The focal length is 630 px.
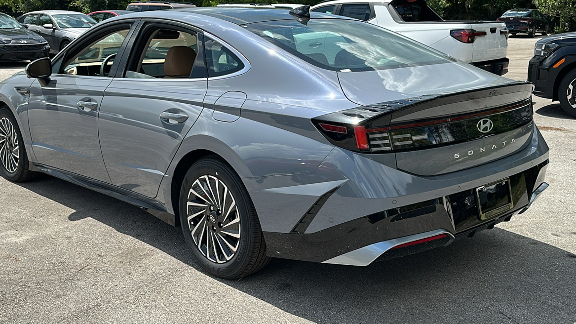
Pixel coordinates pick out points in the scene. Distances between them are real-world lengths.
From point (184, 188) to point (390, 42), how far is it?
170 centimetres

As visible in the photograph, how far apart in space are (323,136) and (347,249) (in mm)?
576

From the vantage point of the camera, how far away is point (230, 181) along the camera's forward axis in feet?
11.6

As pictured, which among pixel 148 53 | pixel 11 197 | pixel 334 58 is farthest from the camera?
pixel 11 197

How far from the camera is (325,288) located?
368 centimetres

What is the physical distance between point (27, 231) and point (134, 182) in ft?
3.35

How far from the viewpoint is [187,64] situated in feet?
13.4

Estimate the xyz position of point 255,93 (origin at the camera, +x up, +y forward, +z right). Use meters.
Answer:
(0.38, 3.52, -0.18)

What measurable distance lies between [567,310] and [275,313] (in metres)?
1.53

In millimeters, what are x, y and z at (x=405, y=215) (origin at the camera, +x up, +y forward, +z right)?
(-260, 3107, 576)

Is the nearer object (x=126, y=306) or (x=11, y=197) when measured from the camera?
(x=126, y=306)

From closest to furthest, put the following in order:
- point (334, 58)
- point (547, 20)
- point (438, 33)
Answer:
point (334, 58), point (438, 33), point (547, 20)

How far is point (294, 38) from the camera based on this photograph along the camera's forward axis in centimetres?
386

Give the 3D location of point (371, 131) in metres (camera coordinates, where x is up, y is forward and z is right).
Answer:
(0.15, 3.04, 0.41)

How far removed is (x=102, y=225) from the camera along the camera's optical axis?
4785mm

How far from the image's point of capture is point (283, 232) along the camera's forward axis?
131 inches

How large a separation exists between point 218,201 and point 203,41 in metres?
1.05

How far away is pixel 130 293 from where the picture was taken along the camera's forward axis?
363 cm

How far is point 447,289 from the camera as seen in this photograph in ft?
11.8

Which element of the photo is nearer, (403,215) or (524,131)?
(403,215)

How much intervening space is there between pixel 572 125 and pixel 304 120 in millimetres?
6382

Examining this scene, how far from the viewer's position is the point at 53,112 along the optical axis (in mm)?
4994

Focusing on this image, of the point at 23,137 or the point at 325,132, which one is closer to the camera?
the point at 325,132
